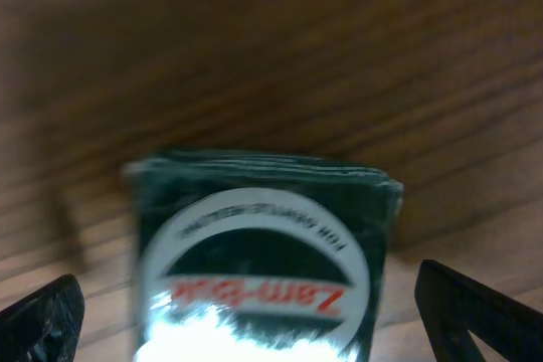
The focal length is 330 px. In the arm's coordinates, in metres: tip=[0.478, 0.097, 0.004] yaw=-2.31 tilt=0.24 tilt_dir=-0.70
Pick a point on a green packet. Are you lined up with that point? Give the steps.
Green packet: pixel (265, 225)
Going straight down, the gripper lands at: (240, 299)
Error right in the picture ≈ 0.007 m
Error up in the picture ≈ 0.025 m
Picture right, in the arm's axes = (cos(yaw), sin(yaw)) = (cos(-2.31), sin(-2.31)) = (-0.674, -0.739)
Picture up, in the arm's axes = (-sin(yaw), cos(yaw)) = (0.739, -0.674)
Move = error right * picture right + error up * picture up = 0.007 * (-0.674, -0.739) + 0.025 * (0.739, -0.674) = (0.014, -0.022) m
Target = tip + move = (0.478, 0.097) + (0.014, -0.022) = (0.492, 0.075) m
Length of the move = sqrt(0.014^2 + (-0.022)^2) = 0.026 m
Lined up (within 0.02 m)? 0.026 >= 0.02, so no
